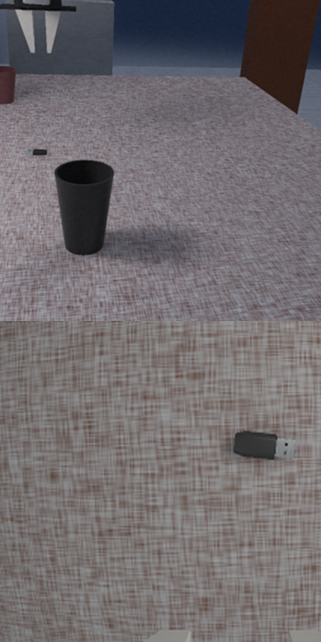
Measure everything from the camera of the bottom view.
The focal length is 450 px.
What's the distance from my viewpoint to the USB stick at (262, 445)?
Answer:
27 centimeters.
What is the distance between the camera and the spot at pixel (71, 347)?
Answer:
29 centimeters.
How far back from the lens is the spot at pixel (14, 406)?
Answer:
31 centimeters.
does the spot at pixel (83, 474) sit further than 50 centimeters away from the lens
(Y/N)
Answer:
N.
What depth does the camera see the spot at pixel (155, 546) at?
Answer:
30 centimeters.
